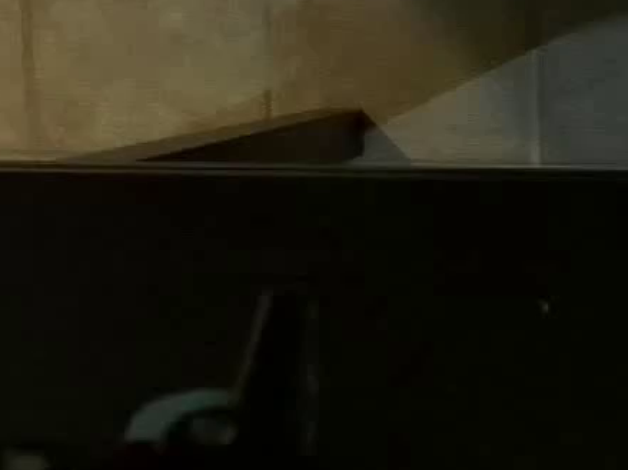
the spot at 381,43 depth beyond the spot at 494,313 ... 724mm
the spot at 524,319 camera range ... 443mm
depth to the spot at 448,155 ... 1162mm
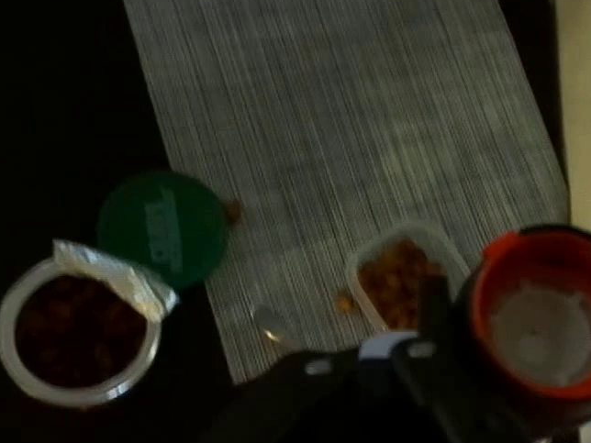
the spot at 105,321 camera range ... 441mm
depth to the spot at 272,99 ... 550mm
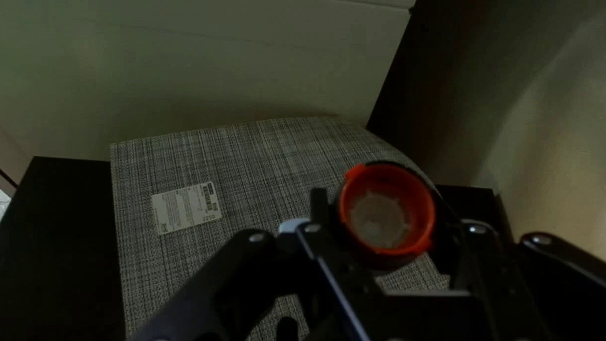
the spot at 342,199 camera range ... 144mm
depth to the spot at 373,159 ... 444mm
